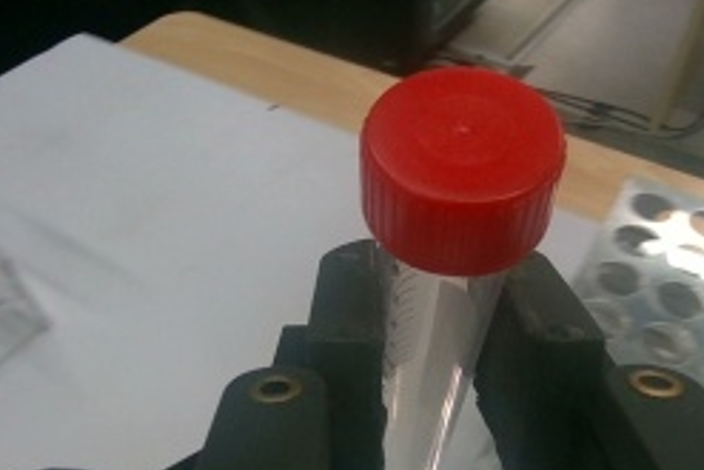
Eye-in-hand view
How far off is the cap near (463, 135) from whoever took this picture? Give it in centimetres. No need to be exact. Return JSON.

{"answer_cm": 7}

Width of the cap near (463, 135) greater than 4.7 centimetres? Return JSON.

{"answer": false}

